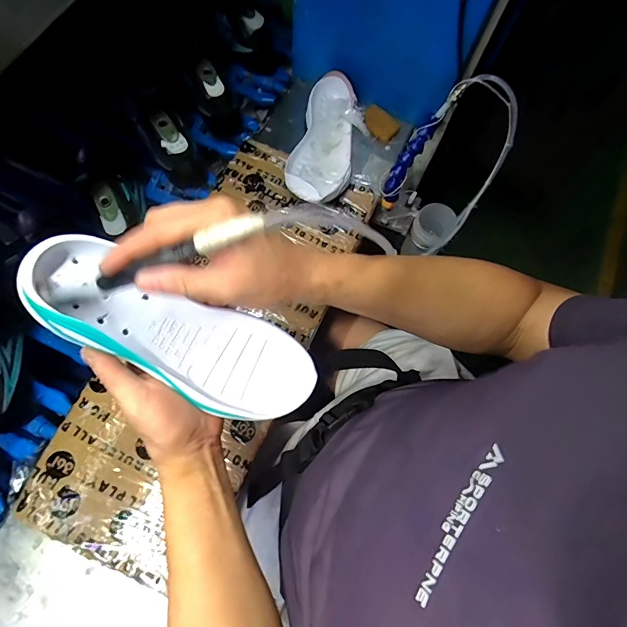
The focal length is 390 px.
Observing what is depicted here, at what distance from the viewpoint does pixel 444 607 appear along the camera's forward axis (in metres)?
0.166

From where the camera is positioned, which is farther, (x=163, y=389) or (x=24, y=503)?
(x=24, y=503)

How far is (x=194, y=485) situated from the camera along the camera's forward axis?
32.7 centimetres

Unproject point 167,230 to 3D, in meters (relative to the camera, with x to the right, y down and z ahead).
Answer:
(-0.096, -0.055, 0.259)

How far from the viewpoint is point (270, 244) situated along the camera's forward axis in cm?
27.3

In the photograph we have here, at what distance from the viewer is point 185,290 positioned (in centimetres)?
26.8

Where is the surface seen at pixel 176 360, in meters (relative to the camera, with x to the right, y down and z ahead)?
(-0.118, 0.041, 0.338)

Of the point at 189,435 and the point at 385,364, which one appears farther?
the point at 385,364

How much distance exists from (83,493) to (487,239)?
3.538 feet

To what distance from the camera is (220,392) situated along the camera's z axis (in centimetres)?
34.8

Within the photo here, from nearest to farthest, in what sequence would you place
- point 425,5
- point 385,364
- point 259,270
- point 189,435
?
1. point 259,270
2. point 189,435
3. point 385,364
4. point 425,5

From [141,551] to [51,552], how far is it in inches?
4.19

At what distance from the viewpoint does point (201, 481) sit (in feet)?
1.087

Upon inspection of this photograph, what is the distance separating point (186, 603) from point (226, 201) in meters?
0.298

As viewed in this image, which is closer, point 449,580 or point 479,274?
point 449,580

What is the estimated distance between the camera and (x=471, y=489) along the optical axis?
19.4 centimetres

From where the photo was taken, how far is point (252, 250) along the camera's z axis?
267mm

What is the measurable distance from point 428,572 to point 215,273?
0.208 metres

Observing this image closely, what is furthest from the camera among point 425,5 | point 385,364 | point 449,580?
point 425,5

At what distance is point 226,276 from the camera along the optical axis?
0.876ft

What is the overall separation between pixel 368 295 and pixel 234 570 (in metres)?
0.248

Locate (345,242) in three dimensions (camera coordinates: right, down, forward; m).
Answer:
(0.050, -0.110, 0.606)

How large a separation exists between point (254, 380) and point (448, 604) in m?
0.234
